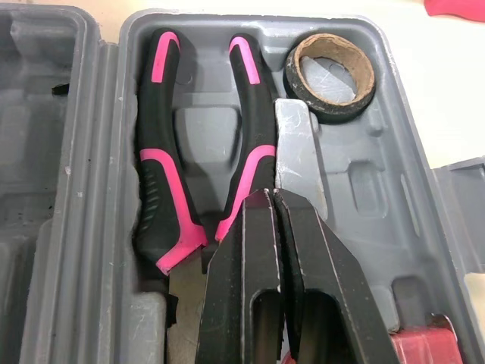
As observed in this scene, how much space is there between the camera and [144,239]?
9.9cm

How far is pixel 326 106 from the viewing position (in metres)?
0.125

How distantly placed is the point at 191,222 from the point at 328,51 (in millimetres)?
102

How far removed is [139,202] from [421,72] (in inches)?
6.35

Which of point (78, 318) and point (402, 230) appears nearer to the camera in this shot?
point (78, 318)

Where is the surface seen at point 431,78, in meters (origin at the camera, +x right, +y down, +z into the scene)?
(0.104, -0.056, 0.161)

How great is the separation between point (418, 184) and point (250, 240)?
0.288 feet

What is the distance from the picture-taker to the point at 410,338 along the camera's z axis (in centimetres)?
9.5

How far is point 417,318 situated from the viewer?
10.8 cm

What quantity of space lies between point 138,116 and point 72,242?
0.050 metres

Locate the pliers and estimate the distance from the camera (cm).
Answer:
(158, 166), 10.6 cm

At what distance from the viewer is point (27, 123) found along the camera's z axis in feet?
0.382

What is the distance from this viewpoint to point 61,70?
0.409ft

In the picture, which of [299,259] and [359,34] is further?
[359,34]

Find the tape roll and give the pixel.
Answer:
(331, 114)

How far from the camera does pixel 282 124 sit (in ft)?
0.395

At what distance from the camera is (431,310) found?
106 mm

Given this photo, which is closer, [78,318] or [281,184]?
[78,318]

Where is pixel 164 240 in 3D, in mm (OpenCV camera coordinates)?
(-26, 20, 98)
